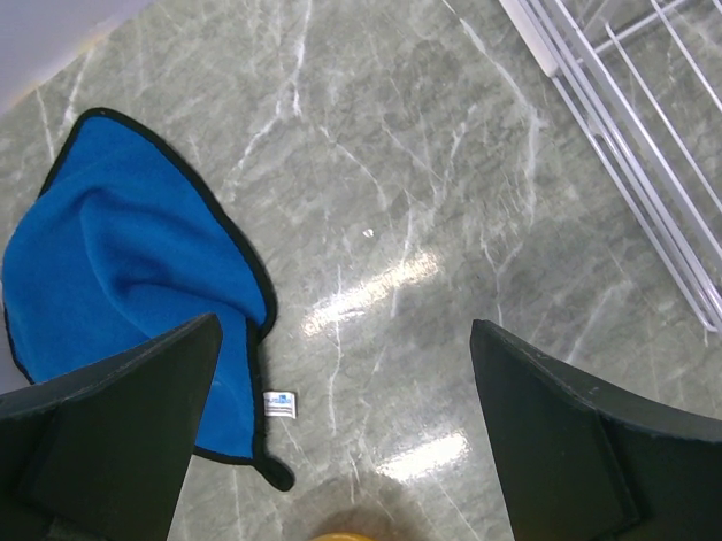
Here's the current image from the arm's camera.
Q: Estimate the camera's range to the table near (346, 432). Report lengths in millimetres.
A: Approximately 350 millimetres
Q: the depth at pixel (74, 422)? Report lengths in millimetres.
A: Approximately 75 millimetres
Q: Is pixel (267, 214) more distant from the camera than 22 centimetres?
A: Yes
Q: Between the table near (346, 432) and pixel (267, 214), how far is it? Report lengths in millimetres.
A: Approximately 185 millimetres
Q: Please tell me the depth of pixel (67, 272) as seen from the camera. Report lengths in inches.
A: Approximately 15.6 inches
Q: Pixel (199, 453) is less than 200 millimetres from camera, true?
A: No
